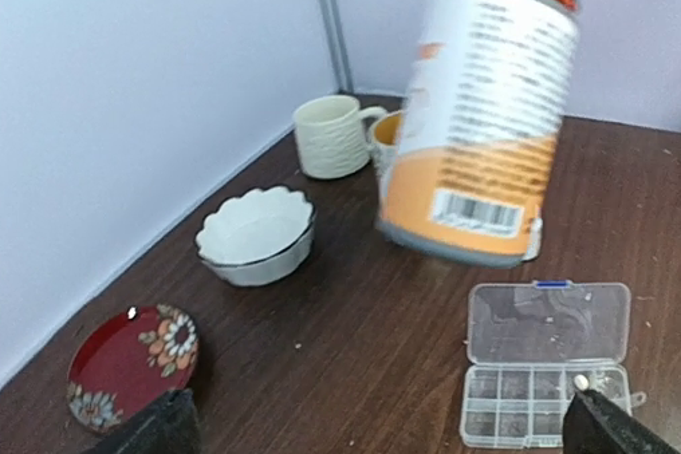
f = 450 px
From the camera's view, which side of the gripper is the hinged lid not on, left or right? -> Left.
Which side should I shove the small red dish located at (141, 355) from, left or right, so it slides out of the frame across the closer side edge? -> Right.
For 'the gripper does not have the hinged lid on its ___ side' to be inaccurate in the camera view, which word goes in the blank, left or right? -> Right.
